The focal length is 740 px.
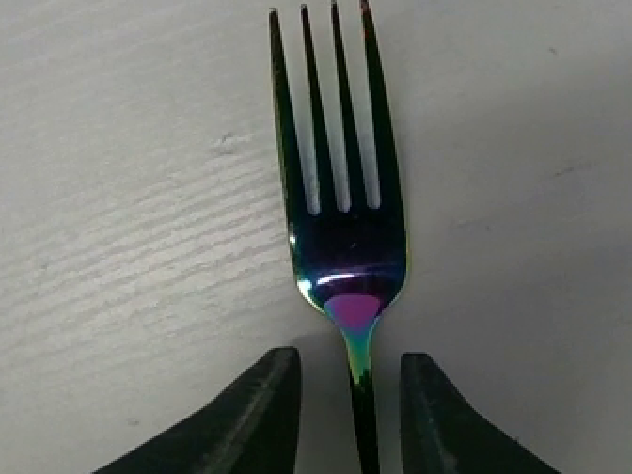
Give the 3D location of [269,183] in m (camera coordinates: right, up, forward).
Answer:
(-0.009, 0.010, 0.147)

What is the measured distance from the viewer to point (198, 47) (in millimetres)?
148

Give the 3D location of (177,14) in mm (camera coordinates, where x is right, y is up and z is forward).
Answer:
(-27, 43, 149)

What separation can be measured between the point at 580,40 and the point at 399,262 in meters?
0.06

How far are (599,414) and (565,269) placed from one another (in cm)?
3.0

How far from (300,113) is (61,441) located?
0.271ft

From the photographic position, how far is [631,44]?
0.460 feet

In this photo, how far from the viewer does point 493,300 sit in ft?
0.47

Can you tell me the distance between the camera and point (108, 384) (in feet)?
0.50

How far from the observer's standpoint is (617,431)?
0.14 meters

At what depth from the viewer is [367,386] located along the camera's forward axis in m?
0.14

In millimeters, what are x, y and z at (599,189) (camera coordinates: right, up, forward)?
(56, 9, 141)

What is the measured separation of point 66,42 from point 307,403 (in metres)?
0.09

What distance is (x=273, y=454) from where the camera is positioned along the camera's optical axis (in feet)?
0.38

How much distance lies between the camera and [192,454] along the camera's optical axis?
90 millimetres

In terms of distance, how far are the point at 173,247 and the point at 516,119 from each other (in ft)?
0.24

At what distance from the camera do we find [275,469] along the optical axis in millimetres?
117

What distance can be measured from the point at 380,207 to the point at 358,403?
0.128 feet
